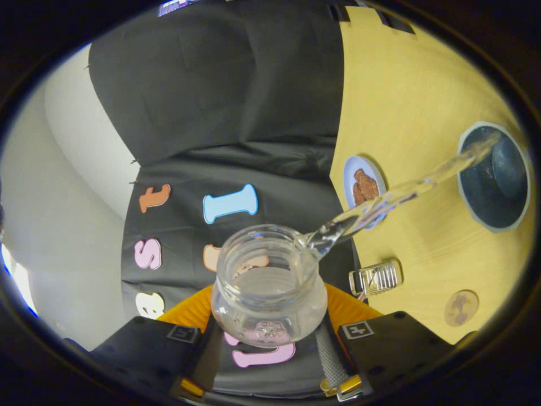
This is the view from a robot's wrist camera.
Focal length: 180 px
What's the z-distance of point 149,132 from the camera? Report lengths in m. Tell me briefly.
Depth: 1.087 m.

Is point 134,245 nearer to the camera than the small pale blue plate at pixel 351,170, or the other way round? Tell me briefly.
The small pale blue plate at pixel 351,170, I think.

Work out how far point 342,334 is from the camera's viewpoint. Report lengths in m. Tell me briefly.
Maybe 0.060 m.

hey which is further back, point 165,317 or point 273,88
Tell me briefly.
Point 273,88.

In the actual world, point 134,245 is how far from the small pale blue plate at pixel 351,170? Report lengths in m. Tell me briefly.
Roughly 1.284 m in a straight line.

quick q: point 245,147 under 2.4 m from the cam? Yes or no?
yes

